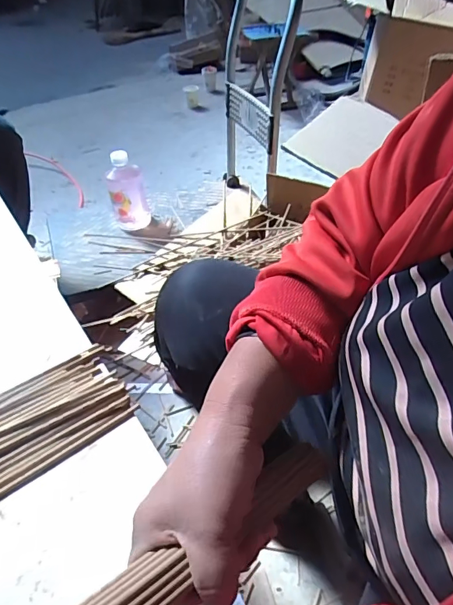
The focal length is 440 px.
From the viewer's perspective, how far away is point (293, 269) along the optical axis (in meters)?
0.329

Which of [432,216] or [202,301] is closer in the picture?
[432,216]

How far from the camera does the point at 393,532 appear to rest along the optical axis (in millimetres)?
211

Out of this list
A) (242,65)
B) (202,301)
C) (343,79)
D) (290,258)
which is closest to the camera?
(290,258)

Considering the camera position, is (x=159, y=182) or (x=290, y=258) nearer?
(x=290, y=258)

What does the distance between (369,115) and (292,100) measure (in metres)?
1.359

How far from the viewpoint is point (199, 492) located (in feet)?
0.810

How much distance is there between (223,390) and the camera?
28.8 cm

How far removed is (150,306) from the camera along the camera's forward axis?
815 mm

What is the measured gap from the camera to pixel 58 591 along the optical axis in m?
0.309

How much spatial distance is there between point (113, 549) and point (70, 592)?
35 mm

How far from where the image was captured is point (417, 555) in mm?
197

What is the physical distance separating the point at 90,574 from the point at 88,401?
0.141 meters

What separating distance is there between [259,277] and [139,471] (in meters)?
0.187

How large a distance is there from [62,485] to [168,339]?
0.706 ft

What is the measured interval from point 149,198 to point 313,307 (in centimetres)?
103.0

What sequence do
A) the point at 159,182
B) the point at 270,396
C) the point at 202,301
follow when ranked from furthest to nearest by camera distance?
1. the point at 159,182
2. the point at 202,301
3. the point at 270,396

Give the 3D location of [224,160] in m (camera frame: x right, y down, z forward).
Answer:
(-0.008, -0.524, 1.633)

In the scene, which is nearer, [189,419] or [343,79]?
[189,419]

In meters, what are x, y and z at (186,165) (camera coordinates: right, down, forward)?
(-0.148, -0.507, 1.652)

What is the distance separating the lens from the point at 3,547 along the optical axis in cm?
33.4

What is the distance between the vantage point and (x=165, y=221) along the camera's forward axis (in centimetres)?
119.7

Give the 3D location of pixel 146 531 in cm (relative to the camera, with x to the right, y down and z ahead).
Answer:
(-4.5, 12.8, 25.2)
